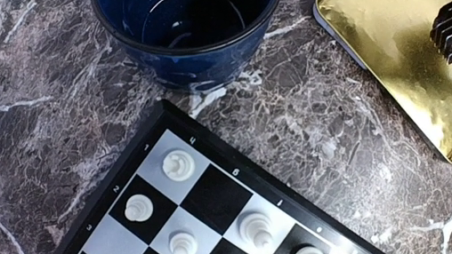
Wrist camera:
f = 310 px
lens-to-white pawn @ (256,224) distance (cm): 16.3
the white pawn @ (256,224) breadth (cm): 1.7
